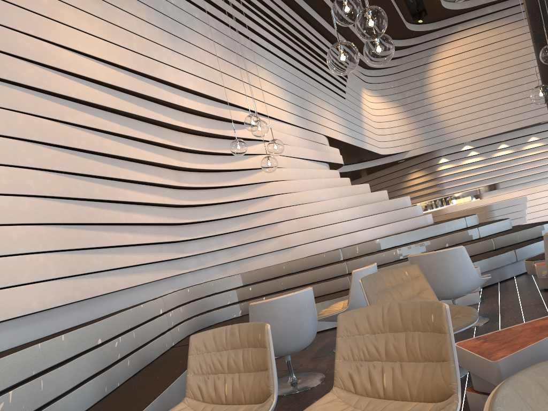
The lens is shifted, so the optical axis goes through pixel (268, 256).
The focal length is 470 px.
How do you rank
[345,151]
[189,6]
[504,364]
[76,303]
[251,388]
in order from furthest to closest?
1. [345,151]
2. [189,6]
3. [76,303]
4. [251,388]
5. [504,364]

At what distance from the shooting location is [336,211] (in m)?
6.74

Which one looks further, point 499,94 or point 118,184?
point 499,94

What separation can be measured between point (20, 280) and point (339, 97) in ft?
27.9

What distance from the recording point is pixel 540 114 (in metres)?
12.3

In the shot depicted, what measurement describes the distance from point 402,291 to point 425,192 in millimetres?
11273

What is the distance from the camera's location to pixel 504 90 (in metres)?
12.5

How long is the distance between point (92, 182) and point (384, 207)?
4818 mm

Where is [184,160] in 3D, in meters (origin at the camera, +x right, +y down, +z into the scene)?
(-0.88, -1.01, 4.96)

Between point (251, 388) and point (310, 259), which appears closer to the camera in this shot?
point (251, 388)

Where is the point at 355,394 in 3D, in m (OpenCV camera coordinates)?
(0.40, 0.63, 2.15)

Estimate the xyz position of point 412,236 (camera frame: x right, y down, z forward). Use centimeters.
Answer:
(208, -29, 681)

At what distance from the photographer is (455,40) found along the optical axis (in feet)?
41.6

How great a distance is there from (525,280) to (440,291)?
2.26m

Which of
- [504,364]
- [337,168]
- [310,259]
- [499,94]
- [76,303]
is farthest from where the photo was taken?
[499,94]

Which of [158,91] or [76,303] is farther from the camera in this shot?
[158,91]

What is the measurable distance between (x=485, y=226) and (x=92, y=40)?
5.82m

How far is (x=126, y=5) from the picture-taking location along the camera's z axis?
4109 mm

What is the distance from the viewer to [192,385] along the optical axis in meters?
2.58

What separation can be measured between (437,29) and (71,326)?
41.8 ft

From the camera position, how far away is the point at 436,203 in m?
14.4

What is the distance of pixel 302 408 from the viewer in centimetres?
328

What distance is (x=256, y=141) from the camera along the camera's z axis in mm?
6122
